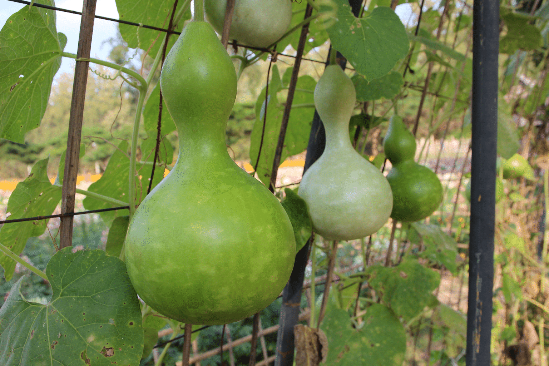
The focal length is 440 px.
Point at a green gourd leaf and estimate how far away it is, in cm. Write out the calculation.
Position in the image: (369, 39)
Edges: (321, 8), (402, 58)
Apparent size = sqrt((402 - 321)^2 + (58 - 8)^2) = 95 px
True size: about 12.0 cm
Depth = focal length * true size / apparent size = 440 * 12.0 / 95 = 55.6 cm
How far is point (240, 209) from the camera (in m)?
0.384
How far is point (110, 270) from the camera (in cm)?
45.3
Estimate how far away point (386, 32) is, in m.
0.554
